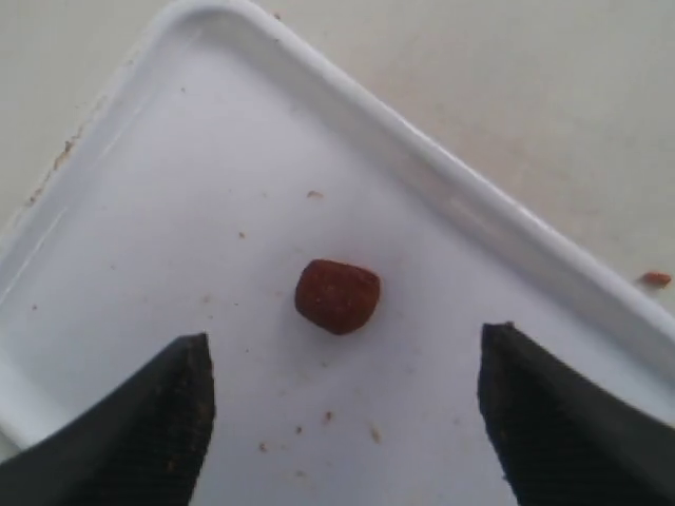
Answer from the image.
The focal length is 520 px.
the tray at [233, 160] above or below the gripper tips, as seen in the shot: above
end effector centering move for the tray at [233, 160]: 1.6 inches to the left and 1.0 inches up
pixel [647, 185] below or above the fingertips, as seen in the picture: above
